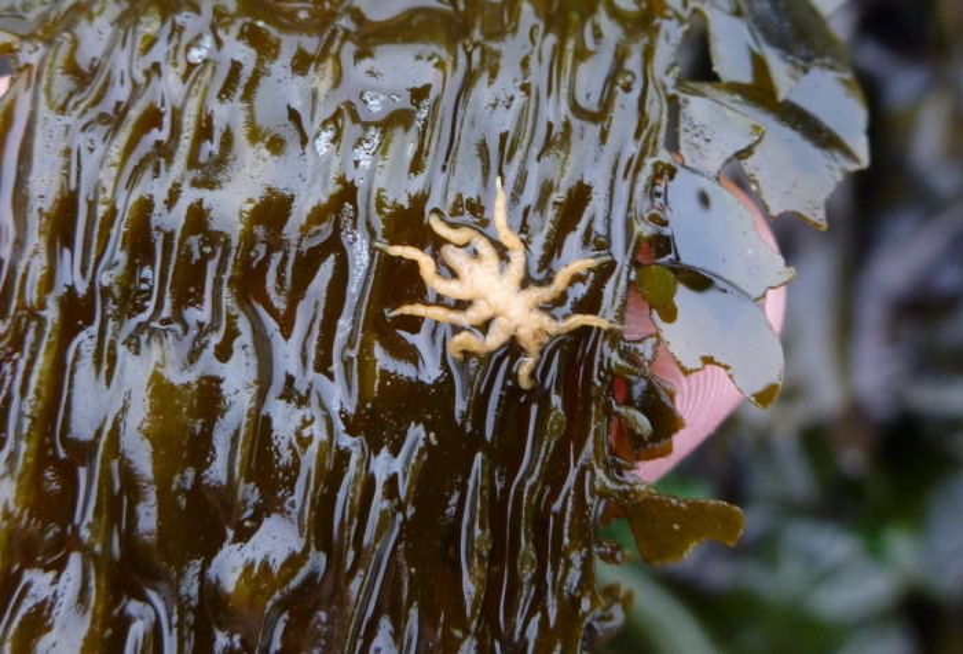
**How far does the sea spider at column 494, row 291 extend at its longest?
(A) 1.2 in (B) 2.2 in (C) 0.6 in (D) 4.0 in**
C

